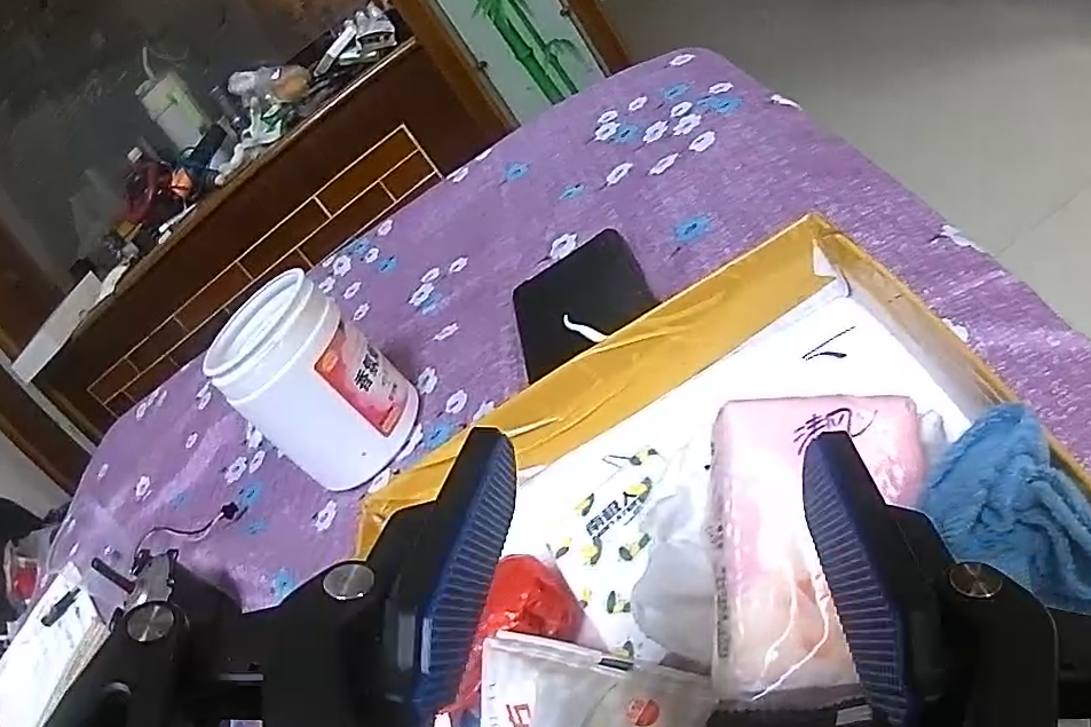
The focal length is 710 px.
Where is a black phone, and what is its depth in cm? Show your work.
Pixel: (582, 295)
Edge pixels: (519, 337), (638, 262)
Span in the image = √((638 − 519)² + (337 − 262)²) = 141 px
True span ≈ 8.1 cm
Depth = focal length × true span ÷ span in the image = 710 × 8.1 ÷ 141 = 40.8 cm
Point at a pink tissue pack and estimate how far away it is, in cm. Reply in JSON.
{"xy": [776, 536], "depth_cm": 15.9}
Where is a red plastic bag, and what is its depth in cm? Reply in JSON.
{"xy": [530, 605], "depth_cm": 20.5}
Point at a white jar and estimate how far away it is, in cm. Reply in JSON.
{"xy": [313, 381], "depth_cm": 33.7}
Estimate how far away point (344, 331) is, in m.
0.36
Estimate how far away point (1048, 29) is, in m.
1.73
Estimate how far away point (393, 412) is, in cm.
37.4
